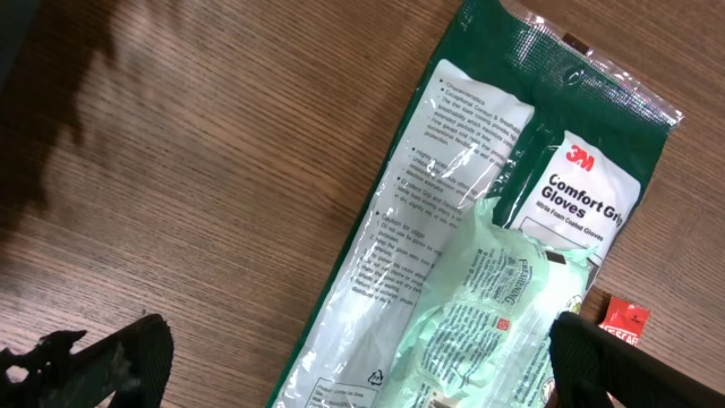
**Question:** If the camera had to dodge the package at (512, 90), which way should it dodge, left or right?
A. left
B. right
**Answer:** A.

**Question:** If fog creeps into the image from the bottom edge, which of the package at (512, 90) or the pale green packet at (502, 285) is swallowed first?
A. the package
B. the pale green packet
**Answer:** B.

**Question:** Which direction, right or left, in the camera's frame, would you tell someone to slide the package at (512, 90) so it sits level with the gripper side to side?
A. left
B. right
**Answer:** A.

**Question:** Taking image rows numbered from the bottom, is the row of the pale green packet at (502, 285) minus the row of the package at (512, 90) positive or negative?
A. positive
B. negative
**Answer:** B.

